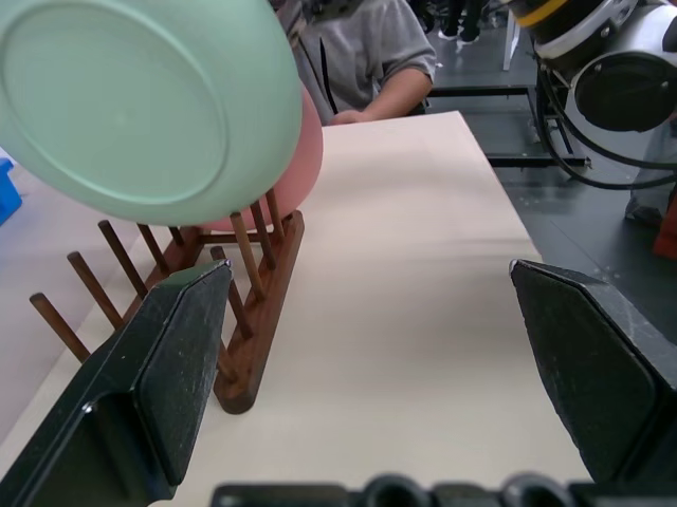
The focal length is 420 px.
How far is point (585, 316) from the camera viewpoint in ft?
0.24

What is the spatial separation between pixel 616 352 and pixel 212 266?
7.9 centimetres

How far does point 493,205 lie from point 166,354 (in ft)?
1.28

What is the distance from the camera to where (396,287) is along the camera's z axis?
0.33 m

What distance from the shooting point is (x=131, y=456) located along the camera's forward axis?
0.06 meters

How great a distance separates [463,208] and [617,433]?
0.36 meters

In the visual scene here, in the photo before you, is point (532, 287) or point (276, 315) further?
point (276, 315)

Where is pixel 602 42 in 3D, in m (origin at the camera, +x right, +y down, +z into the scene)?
(0.180, -0.144, 0.276)

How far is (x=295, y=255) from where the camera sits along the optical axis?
38.1cm

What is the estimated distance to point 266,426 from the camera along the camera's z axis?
253 millimetres

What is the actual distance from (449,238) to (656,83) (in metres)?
0.18

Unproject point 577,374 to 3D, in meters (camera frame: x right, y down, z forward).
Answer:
(0.044, 0.022, 0.076)

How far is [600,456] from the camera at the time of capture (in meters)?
0.07

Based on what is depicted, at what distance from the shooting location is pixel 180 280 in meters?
0.08

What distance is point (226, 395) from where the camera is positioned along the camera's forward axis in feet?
0.86

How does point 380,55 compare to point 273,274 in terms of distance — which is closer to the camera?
point 273,274

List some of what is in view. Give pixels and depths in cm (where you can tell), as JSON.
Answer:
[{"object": "seated person", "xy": [370, 48], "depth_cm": 92.4}, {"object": "green plate", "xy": [139, 100]}]

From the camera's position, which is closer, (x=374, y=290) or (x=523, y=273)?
(x=523, y=273)
